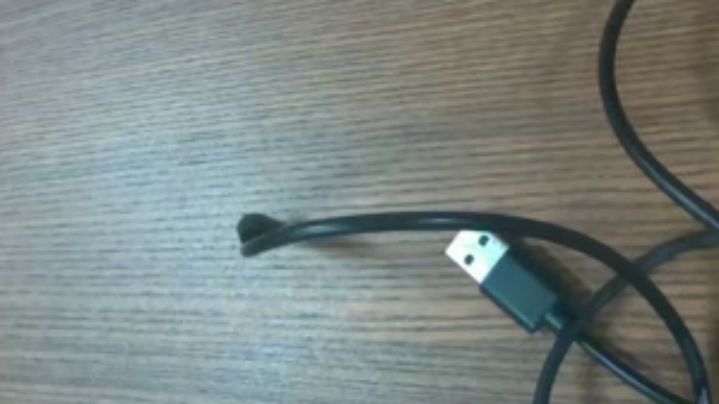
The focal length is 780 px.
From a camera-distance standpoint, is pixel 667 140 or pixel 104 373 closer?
pixel 667 140

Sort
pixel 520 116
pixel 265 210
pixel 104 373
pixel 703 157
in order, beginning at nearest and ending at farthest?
1. pixel 703 157
2. pixel 520 116
3. pixel 265 210
4. pixel 104 373

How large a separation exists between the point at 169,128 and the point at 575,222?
12.8cm

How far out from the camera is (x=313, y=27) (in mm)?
223

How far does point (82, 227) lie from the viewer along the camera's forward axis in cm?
25.5

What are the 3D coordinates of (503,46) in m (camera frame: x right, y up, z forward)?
(0.036, 0.039, 0.196)

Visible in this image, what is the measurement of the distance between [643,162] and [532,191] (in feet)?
0.088

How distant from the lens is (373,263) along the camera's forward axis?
0.206 metres

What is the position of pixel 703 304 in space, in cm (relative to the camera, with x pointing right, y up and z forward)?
(7.6, -2.3, 16.8)

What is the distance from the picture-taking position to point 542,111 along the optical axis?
19.0 cm

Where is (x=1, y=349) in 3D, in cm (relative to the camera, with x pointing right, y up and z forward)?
(-12.1, -5.0, 26.6)

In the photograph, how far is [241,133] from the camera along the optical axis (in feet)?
0.755

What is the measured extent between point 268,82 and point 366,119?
35mm

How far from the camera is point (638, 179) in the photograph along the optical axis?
6.99 inches

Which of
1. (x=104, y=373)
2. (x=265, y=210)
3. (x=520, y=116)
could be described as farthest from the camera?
(x=104, y=373)

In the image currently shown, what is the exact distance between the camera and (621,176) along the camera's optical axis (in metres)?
0.179

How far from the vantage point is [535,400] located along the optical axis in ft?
0.581

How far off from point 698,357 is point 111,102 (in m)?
0.189

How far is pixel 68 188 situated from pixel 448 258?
135 mm

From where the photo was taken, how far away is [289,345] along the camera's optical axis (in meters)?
0.215

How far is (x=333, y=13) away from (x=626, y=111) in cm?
8.6

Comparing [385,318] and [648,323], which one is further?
[385,318]

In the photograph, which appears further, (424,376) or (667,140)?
(424,376)
